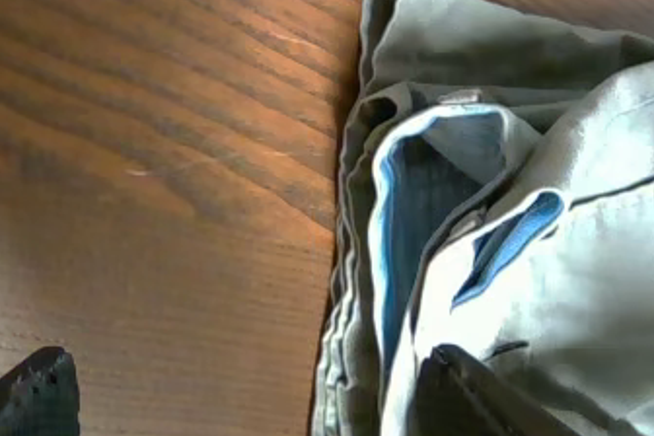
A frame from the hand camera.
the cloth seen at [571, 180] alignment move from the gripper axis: right: 10.3 cm and down: 2.3 cm
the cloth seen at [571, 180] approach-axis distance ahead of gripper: 10.7 cm
